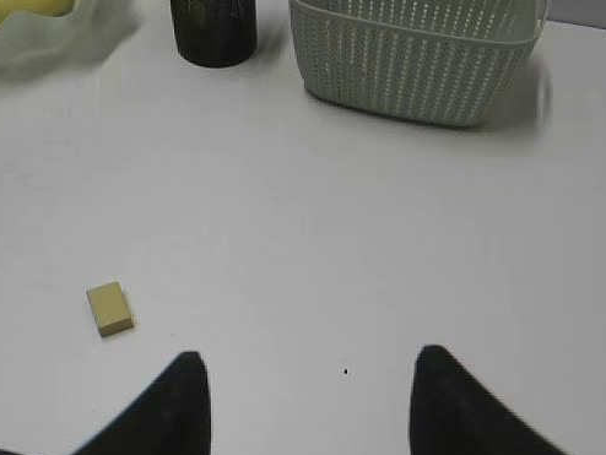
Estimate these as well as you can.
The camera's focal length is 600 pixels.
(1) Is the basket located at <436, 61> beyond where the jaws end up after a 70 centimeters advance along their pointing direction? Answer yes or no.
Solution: No.
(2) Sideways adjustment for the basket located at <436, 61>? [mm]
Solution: right: 99
